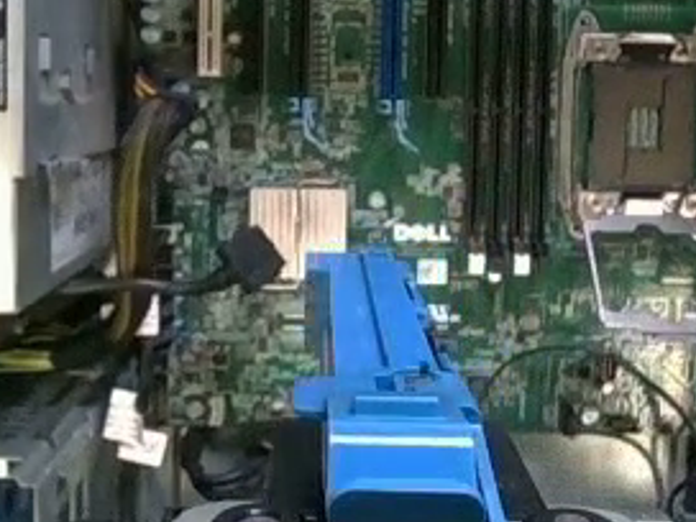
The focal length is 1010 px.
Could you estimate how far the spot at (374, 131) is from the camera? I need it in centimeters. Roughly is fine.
46 centimeters.

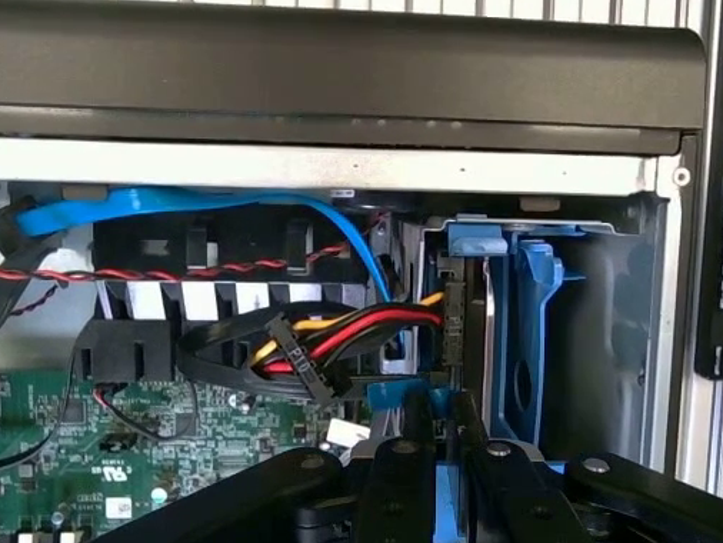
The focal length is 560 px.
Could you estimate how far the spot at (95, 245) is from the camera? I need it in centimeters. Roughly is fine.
22 centimeters.

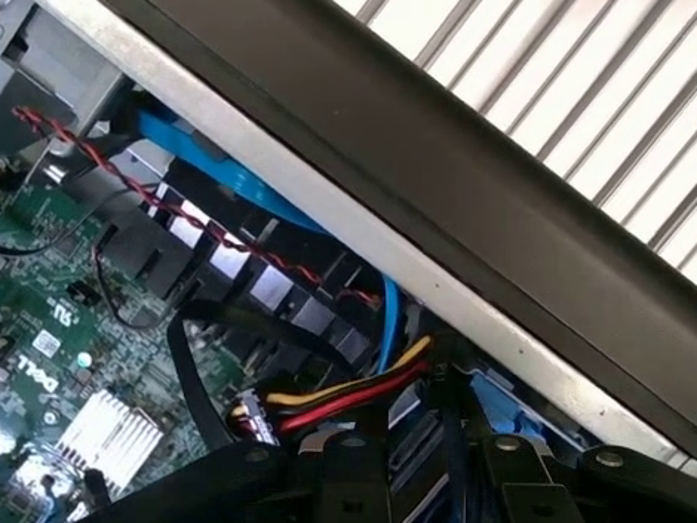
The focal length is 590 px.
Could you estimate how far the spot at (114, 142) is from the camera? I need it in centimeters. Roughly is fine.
19 centimeters.

